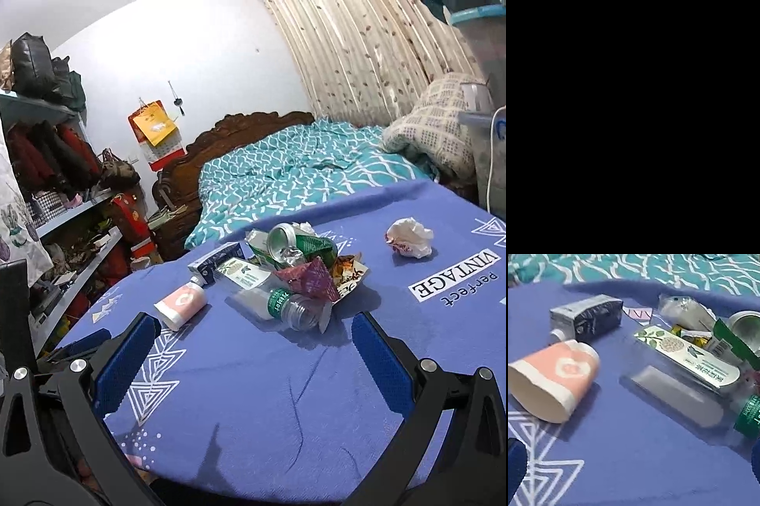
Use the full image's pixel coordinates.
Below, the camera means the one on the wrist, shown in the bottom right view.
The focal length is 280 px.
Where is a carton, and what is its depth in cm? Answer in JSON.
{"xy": [587, 317], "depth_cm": 37.2}
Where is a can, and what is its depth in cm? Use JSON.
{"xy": [751, 331], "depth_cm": 28.4}
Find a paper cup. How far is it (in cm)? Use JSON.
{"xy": [551, 379], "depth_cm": 25.5}
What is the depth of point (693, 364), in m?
0.273
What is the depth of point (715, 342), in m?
0.292
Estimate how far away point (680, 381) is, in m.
0.345
